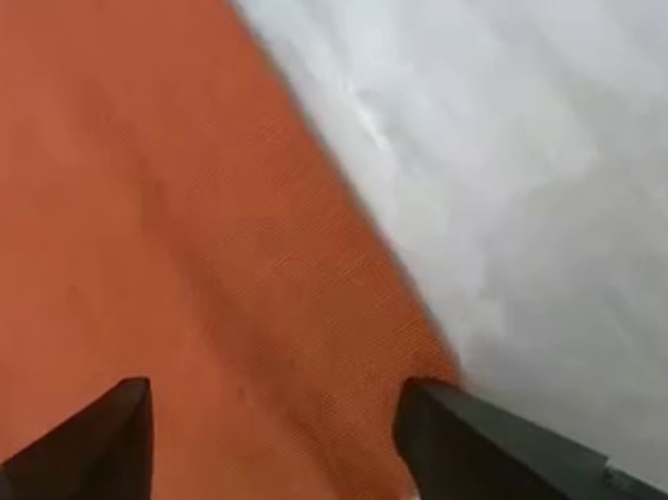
**Judging by depth only, is pixel (475, 307) nearer to the viewer than pixel (67, 11)? (Y/N)**
Y

**Tell me how far into the scene pixel (422, 329) sits, measured from the camera. Answer in centimetres.**
11.2

**Can you estimate how far pixel (269, 149) is from pixel (422, 329), in centimetres?**
4.0

